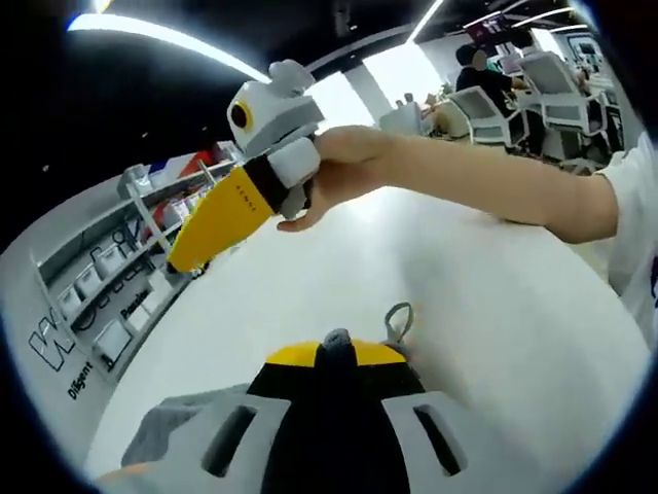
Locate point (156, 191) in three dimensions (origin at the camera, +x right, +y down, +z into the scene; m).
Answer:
(-2.251, -0.694, 2.041)

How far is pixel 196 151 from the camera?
12.567 ft

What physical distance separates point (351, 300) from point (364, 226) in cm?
16.1

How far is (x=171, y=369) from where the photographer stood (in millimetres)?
286

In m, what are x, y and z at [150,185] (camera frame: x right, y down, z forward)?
(-2.311, -0.766, 1.954)

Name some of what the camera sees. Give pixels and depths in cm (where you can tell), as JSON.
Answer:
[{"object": "table", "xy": [463, 278], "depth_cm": 15.5}, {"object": "towel", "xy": [167, 430]}]

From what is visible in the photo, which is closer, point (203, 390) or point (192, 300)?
point (203, 390)

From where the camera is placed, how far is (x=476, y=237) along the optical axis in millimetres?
180

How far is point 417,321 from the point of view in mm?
149

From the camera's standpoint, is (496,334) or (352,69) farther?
(352,69)

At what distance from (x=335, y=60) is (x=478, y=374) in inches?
241.36

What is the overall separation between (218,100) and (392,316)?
184.32 inches

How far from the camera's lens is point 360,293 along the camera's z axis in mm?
216

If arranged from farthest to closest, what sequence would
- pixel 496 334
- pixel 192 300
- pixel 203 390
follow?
pixel 192 300 > pixel 203 390 > pixel 496 334

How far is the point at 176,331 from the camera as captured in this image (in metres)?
0.458

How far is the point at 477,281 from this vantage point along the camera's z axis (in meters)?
0.142

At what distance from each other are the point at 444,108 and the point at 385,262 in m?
4.419

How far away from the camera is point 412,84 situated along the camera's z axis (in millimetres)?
4296
